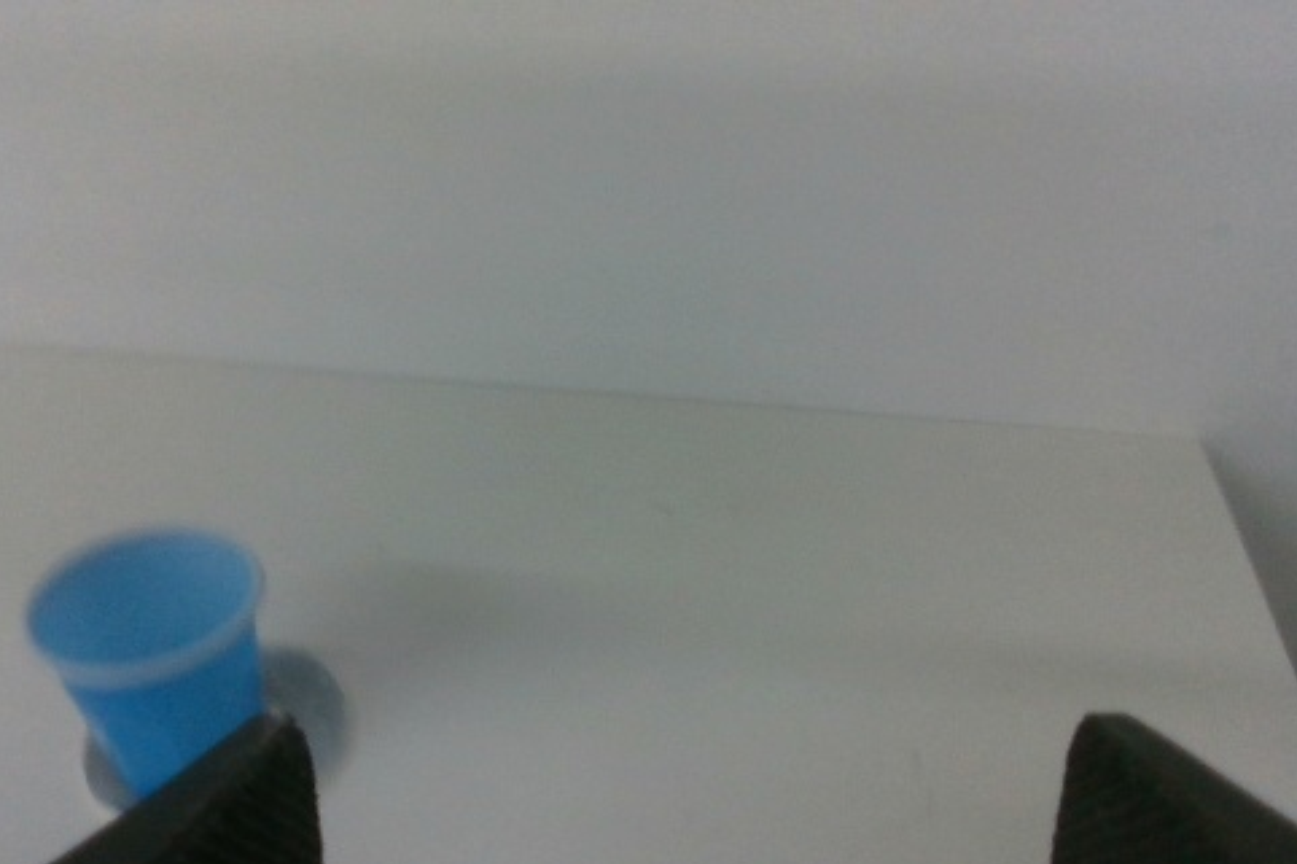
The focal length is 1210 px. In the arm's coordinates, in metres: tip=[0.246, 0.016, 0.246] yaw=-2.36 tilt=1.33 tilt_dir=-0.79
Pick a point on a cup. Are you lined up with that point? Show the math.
Cup: at (143, 606)
Spot straight below the gripper: below the picture
Error right in the picture ~ -0.164 m
Error up in the picture ~ 0.235 m
Picture right, in the arm's axes = (cos(yaw), sin(yaw)) = (cos(-2.36), sin(-2.36)) = (-0.710, -0.704)
Picture up, in the arm's axes = (-sin(yaw), cos(yaw)) = (0.704, -0.710)
Move = error right * picture right + error up * picture up = -0.164 * (-0.710, -0.704) + 0.235 * (0.704, -0.710) = (0.282, -0.051) m
Goal = tip + move = (0.246, 0.016) + (0.282, -0.051) = (0.528, -0.035) m
Length of the move = sqrt(0.282**2 + (-0.051)**2) = 0.287 m
Lined up (within 0.02 m)? 0.287 >= 0.02, so no
